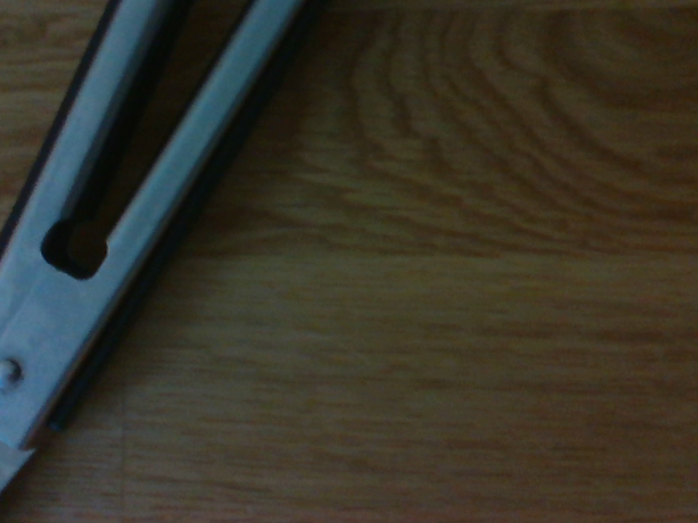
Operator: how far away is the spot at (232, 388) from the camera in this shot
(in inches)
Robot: Around 7.4 in.
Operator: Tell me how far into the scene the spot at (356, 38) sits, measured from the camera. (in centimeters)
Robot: 18.4 cm, roughly.
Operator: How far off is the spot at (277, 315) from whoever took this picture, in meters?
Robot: Approximately 0.187 m.
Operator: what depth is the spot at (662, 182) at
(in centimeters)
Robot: Looks like 18.4 cm.
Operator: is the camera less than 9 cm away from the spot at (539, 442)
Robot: No
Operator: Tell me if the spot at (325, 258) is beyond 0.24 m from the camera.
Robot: No
